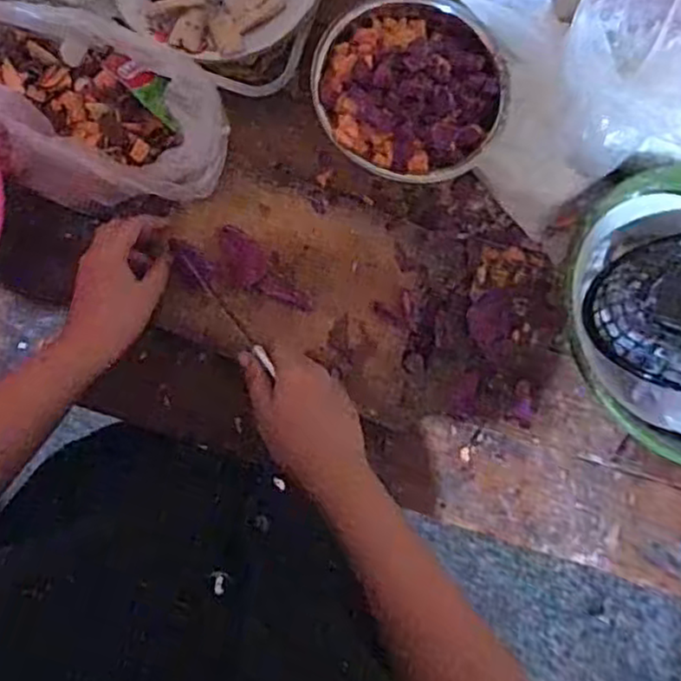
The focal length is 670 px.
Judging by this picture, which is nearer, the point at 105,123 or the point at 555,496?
the point at 105,123

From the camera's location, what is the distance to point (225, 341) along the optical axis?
0.608 metres

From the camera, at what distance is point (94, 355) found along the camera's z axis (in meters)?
0.508

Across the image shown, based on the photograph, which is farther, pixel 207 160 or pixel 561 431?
pixel 561 431

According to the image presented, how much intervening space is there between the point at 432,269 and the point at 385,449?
0.538 feet

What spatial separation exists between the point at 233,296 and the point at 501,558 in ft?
3.349

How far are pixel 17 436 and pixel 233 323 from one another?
0.675ft

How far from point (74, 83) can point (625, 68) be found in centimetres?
48.1

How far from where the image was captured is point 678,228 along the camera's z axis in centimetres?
64.3

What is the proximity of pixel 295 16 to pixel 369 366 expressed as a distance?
0.334m

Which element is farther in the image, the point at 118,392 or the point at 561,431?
the point at 561,431

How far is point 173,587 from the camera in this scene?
0.802 m

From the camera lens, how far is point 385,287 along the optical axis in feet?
2.097

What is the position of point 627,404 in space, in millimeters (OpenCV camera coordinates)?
(222, 39, 624)

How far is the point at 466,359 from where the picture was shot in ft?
2.159

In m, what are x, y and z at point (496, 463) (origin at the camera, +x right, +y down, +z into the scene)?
(0.127, 0.095, 0.673)

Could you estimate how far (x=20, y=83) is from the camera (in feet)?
1.779

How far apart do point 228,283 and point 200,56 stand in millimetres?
215

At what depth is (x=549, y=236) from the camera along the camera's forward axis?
670 millimetres

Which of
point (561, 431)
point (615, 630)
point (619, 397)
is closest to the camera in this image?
point (619, 397)

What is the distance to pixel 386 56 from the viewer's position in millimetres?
565

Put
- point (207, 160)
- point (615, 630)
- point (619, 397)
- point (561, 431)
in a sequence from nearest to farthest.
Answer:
point (207, 160)
point (619, 397)
point (561, 431)
point (615, 630)

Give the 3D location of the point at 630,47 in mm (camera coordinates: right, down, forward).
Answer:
(237, -246, 563)
